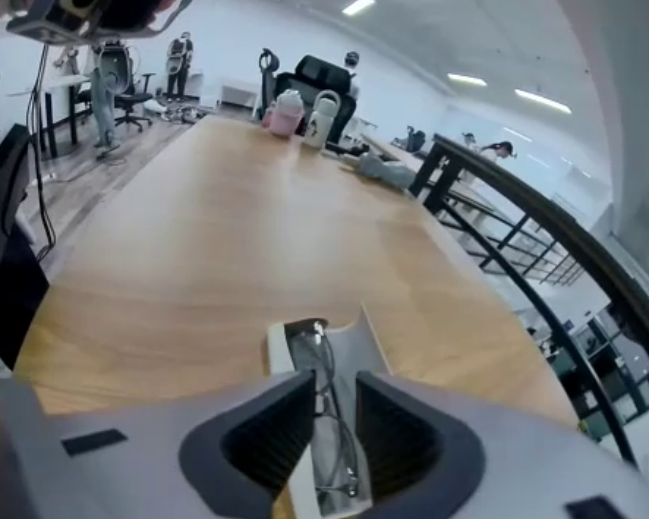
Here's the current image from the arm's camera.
Question: What distance separates the surface at (238, 107) from the camera?
Answer: ~179.4 inches

Question: Find the real distance, not the image one, between the surface at (371, 119) and the surface at (238, 107).
Answer: ~139.0 inches

Question: What's the camera depth reading for the surface at (400, 91)?
Answer: ~200.0 inches

Question: Which is further into the scene, the surface at (371, 119) or the surface at (154, 358)?
Answer: The surface at (371, 119)

